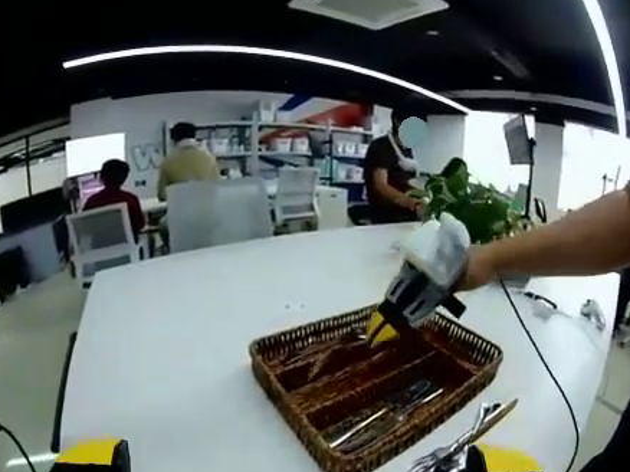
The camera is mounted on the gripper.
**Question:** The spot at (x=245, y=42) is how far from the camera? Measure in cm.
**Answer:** The depth is 319.7 cm.

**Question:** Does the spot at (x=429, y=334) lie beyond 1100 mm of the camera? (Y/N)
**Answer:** N.

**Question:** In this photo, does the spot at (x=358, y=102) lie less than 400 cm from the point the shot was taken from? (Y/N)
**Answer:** N.

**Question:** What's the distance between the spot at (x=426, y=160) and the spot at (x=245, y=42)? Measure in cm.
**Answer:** It's about 435.4 cm.

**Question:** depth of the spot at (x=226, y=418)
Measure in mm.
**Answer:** Roughly 333 mm.

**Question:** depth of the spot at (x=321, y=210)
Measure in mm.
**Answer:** I'd say 3180 mm.

